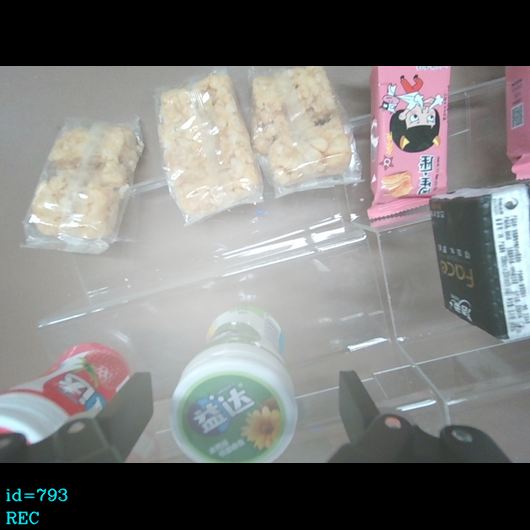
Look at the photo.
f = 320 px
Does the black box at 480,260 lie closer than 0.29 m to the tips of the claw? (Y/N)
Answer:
Y
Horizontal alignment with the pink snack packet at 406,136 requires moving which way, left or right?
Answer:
Right
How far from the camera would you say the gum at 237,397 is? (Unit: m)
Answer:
0.13 m
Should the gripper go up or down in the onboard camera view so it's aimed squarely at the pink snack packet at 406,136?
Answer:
Up
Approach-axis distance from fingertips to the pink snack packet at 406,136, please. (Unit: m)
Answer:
0.08 m
